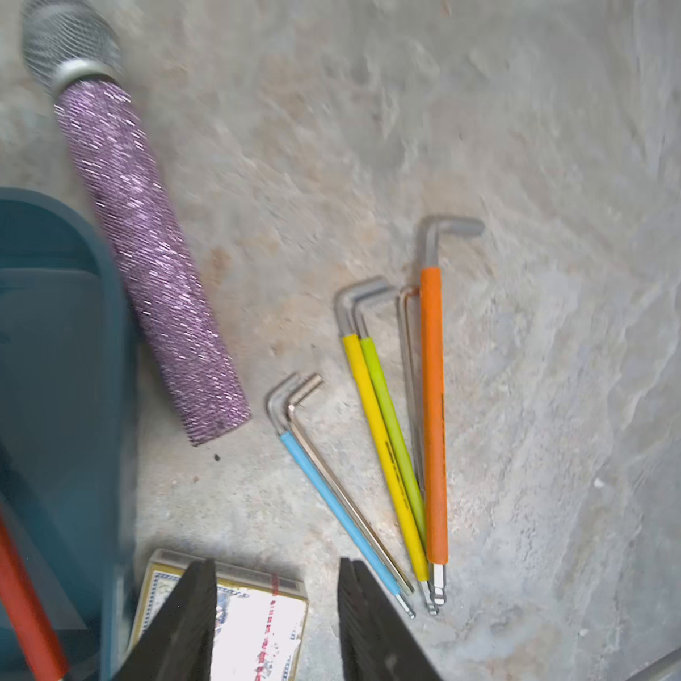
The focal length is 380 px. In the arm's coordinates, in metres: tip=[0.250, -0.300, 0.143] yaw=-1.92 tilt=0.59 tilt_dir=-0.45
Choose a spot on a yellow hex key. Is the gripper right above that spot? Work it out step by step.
Yellow hex key: at (384, 455)
Where the gripper would land: (268, 471)
Gap right in the picture ≈ 0.067 m
Gap up in the picture ≈ 0.008 m
Picture right, in the arm's axes = (cos(yaw), sin(yaw)) = (cos(-1.92), sin(-1.92)) = (-0.342, -0.940)
Picture up, in the arm's axes = (-sin(yaw), cos(yaw)) = (0.940, -0.342)
Move = gap right × picture right + gap up × picture up = 0.067 × (-0.342, -0.940) + 0.008 × (0.940, -0.342) = (-0.015, -0.066) m
Goal = tip + move = (0.250, -0.300) + (-0.015, -0.066) = (0.235, -0.366) m
Distance to move = √((-0.015)² + (-0.066)²) = 0.068 m
Lined up (within 0.02 m)? 0.068 ≥ 0.02, so no
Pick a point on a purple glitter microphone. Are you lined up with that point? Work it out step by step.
Purple glitter microphone: at (151, 265)
Where the gripper would land: (268, 471)
Gap right in the picture ≈ -0.060 m
Gap up in the picture ≈ 0.101 m
Picture right, in the arm's axes = (cos(yaw), sin(yaw)) = (cos(-1.92), sin(-1.92)) = (-0.342, -0.940)
Picture up, in the arm's axes = (-sin(yaw), cos(yaw)) = (0.940, -0.342)
Move = gap right × picture right + gap up × picture up = -0.060 × (-0.342, -0.940) + 0.101 × (0.940, -0.342) = (0.115, 0.022) m
Goal = tip + move = (0.250, -0.300) + (0.115, 0.022) = (0.365, -0.278) m
Distance to move = √(0.115² + 0.022²) = 0.117 m
Lined up (within 0.02 m)? 0.117 ≥ 0.02, so no
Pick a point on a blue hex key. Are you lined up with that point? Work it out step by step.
Blue hex key: at (339, 512)
Where the gripper would land: (268, 471)
Gap right in the picture ≈ 0.040 m
Gap up in the picture ≈ -0.022 m
Picture right, in the arm's axes = (cos(yaw), sin(yaw)) = (cos(-1.92), sin(-1.92)) = (-0.342, -0.940)
Picture up, in the arm's axes = (-sin(yaw), cos(yaw)) = (0.940, -0.342)
Move = gap right × picture right + gap up × picture up = 0.040 × (-0.342, -0.940) + (-0.022) × (0.940, -0.342) = (-0.034, -0.030) m
Goal = tip + move = (0.250, -0.300) + (-0.034, -0.030) = (0.216, -0.330) m
Distance to move = √((-0.034)² + (-0.030)²) = 0.045 m
Lined up (within 0.02 m)? 0.045 ≥ 0.02, so no
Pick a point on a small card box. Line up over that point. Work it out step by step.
Small card box: at (256, 625)
Where the gripper would land: (268, 471)
Gap right in the picture ≈ -0.006 m
Gap up in the picture ≈ -0.070 m
Picture right, in the arm's axes = (cos(yaw), sin(yaw)) = (cos(-1.92), sin(-1.92)) = (-0.342, -0.940)
Picture up, in the arm's axes = (-sin(yaw), cos(yaw)) = (0.940, -0.342)
Move = gap right × picture right + gap up × picture up = -0.006 × (-0.342, -0.940) + (-0.070) × (0.940, -0.342) = (-0.064, 0.030) m
Goal = tip + move = (0.250, -0.300) + (-0.064, 0.030) = (0.186, -0.270) m
Distance to move = √((-0.064)² + 0.030²) = 0.071 m
Lined up before the move (within 0.02 m)? 0.071 ≥ 0.02, so no
